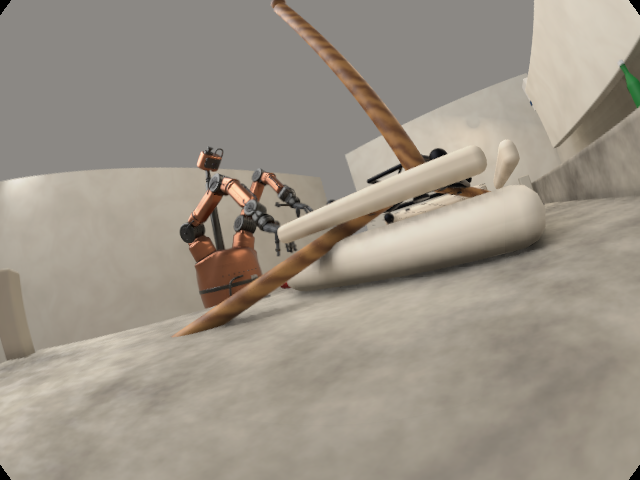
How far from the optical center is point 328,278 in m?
0.52

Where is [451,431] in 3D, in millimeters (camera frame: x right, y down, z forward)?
(52, 76, 61)

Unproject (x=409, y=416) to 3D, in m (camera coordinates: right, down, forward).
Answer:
(0.041, 0.081, 0.081)

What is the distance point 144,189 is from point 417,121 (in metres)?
3.45

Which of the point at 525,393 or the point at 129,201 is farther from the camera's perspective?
the point at 129,201

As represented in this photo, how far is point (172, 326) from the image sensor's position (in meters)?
0.50

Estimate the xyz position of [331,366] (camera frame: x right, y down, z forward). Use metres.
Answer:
(0.009, 0.095, 0.160)

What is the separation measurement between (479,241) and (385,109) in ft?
1.15

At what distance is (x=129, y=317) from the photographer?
5.161ft

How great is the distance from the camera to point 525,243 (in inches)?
10.63

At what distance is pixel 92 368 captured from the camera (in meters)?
0.19

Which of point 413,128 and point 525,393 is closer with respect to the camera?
point 525,393

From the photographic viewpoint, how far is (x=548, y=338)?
81mm

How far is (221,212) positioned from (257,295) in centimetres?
241.5

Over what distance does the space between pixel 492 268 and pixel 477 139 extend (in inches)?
116.02

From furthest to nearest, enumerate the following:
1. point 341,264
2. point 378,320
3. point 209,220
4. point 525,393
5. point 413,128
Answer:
point 413,128 → point 209,220 → point 341,264 → point 378,320 → point 525,393

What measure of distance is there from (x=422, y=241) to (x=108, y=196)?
8.539 ft

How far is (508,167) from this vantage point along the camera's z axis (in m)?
0.32

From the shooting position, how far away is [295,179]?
143.41 inches

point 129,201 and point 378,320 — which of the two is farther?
point 129,201

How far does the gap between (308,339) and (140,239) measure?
2.35 metres

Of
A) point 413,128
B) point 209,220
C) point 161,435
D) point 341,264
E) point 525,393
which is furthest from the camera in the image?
point 413,128

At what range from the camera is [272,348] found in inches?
9.10
